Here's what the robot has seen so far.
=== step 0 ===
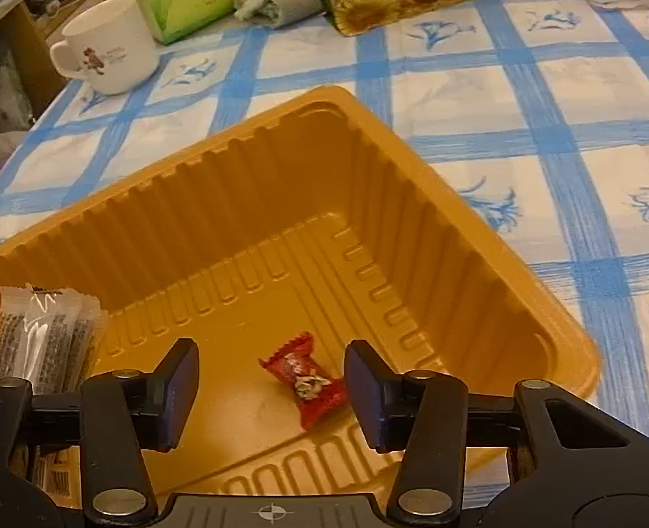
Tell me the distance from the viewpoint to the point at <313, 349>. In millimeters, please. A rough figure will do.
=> 252
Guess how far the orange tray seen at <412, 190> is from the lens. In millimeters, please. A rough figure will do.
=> 223
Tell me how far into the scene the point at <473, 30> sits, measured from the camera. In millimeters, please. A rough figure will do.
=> 416
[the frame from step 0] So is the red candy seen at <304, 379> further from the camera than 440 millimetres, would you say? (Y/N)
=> N
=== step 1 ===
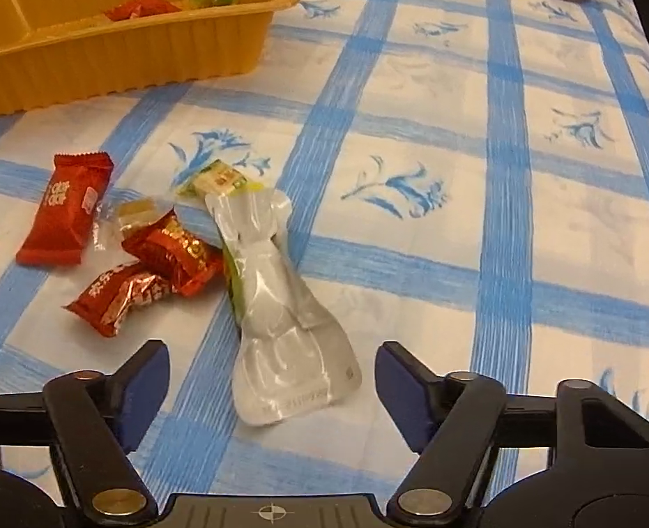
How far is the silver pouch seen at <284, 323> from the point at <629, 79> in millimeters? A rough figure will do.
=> 389
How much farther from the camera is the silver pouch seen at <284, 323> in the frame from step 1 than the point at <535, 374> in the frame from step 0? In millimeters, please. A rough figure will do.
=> 41
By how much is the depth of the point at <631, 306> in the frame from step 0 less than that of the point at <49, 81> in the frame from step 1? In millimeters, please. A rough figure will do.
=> 86
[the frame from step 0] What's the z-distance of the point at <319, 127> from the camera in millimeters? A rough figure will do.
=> 279
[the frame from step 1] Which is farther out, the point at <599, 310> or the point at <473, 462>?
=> point at <599, 310>
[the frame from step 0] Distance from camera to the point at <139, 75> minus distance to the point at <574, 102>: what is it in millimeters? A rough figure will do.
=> 148
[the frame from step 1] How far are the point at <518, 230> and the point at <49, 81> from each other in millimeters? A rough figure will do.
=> 321
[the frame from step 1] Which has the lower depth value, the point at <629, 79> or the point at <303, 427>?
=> point at <303, 427>
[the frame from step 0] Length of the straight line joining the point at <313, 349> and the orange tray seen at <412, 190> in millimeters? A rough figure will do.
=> 90
